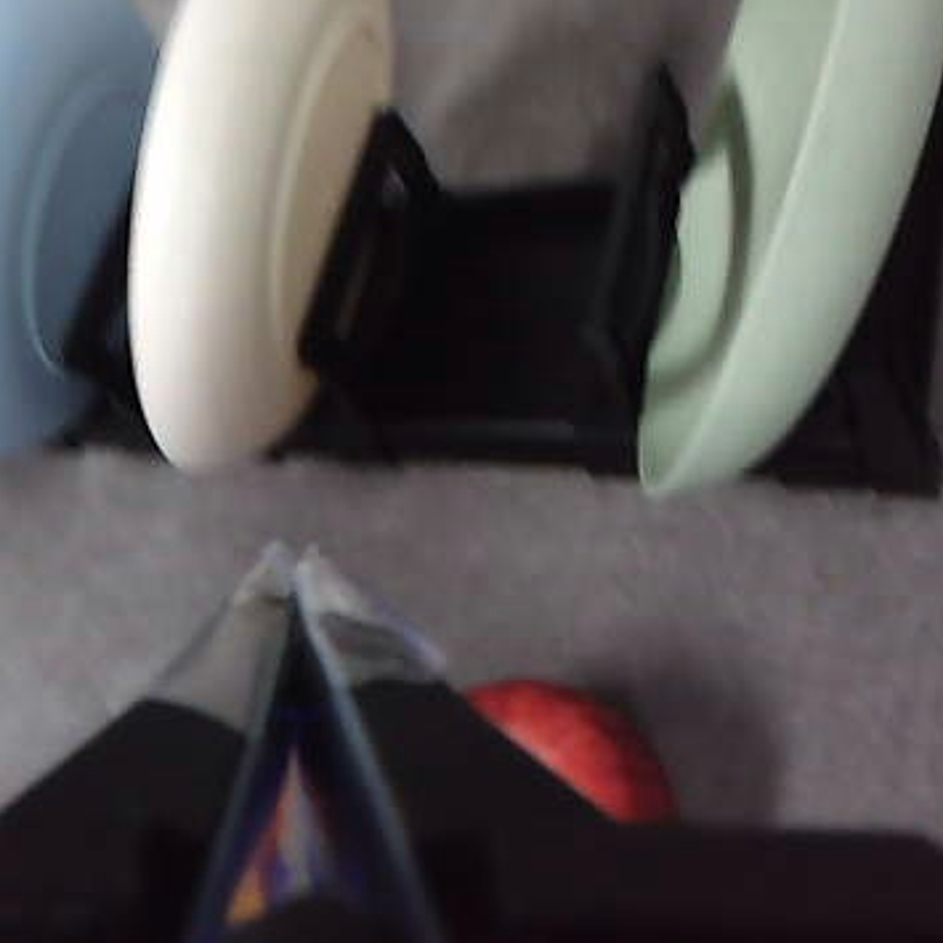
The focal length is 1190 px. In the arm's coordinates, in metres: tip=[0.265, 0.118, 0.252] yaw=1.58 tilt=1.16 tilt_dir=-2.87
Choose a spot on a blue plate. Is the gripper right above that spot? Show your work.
Blue plate: at (25, 134)
Spot straight below the gripper: below the image
Offset right in the image ≈ -0.161 m
Offset up in the image ≈ 0.271 m
Image right, in the arm's axes = (cos(yaw), sin(yaw)) = (cos(1.58), sin(1.58)) = (-0.009, 1.000)
Image up, in the arm's axes = (-sin(yaw), cos(yaw)) = (-1.000, -0.009)
Move = offset right × image right + offset up × image up = -0.161 × (-0.009, 1.000) + 0.271 × (-1.000, -0.009) = (-0.270, -0.163) m
Target = tip + move = (0.265, 0.118) + (-0.270, -0.163) = (-0.005, -0.045) m
Length of the move = √((-0.270)² + (-0.163)²) = 0.315 m
Lined up (within 0.02 m)? 0.315 ≥ 0.02, so no
